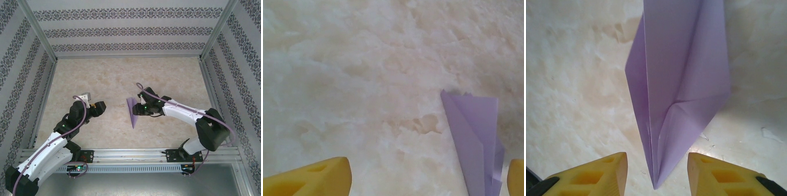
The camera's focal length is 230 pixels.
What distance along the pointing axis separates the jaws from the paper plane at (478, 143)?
about 15.2 cm
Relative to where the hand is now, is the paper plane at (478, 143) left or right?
right
